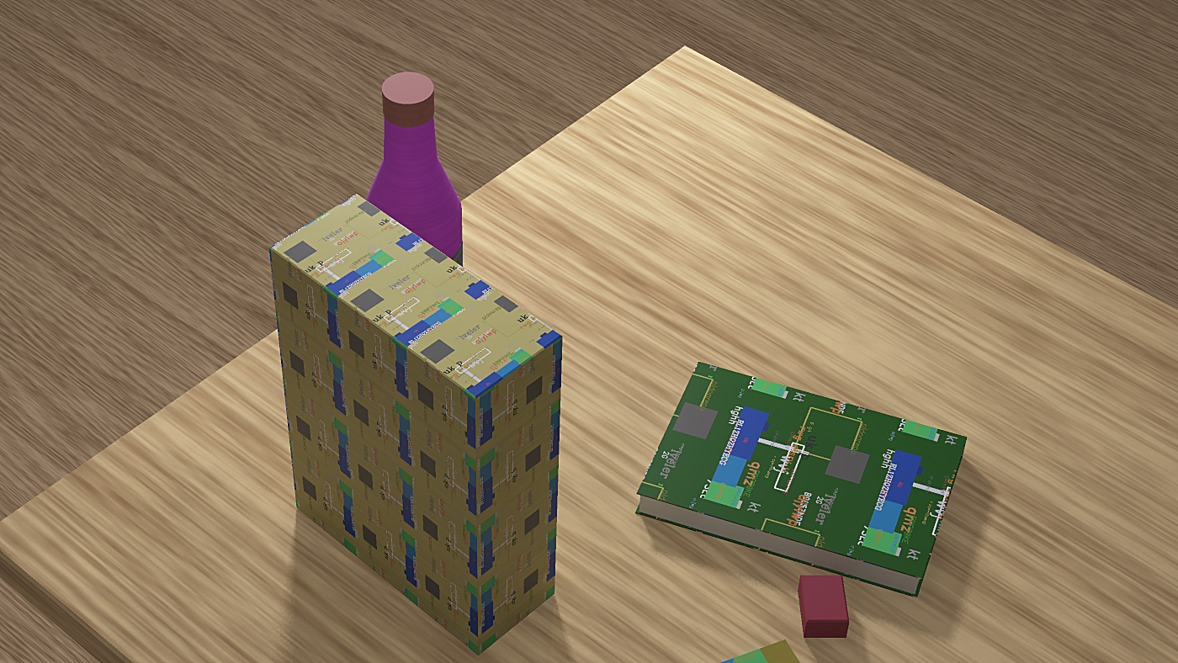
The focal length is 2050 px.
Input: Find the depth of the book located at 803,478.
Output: 1.26 m
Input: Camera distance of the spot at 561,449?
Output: 1.30 m
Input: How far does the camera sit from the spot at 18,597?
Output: 2.18 m
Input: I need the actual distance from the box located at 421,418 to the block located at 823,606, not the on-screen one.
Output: 0.28 m
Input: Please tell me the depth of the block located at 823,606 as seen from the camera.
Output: 1.19 m
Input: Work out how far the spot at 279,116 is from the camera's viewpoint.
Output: 2.77 m
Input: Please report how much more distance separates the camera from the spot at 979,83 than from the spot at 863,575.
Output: 1.64 m
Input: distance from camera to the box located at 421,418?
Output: 1.08 m
